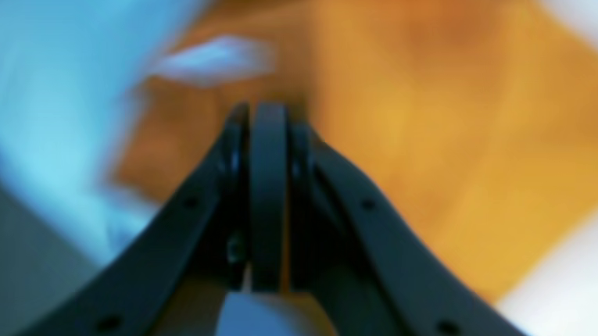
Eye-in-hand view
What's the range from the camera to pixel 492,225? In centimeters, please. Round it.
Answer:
19
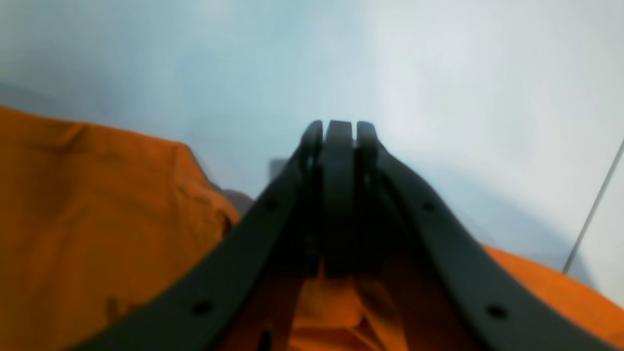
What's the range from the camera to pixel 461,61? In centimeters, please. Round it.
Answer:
13
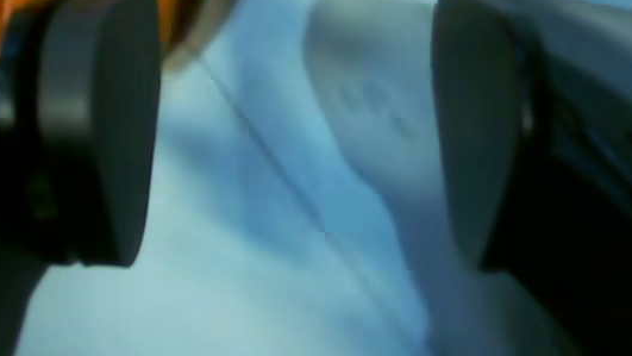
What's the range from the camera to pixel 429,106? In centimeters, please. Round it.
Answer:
14
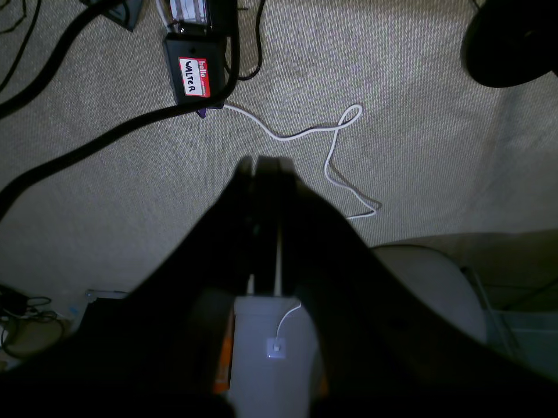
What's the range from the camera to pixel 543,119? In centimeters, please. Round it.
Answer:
73
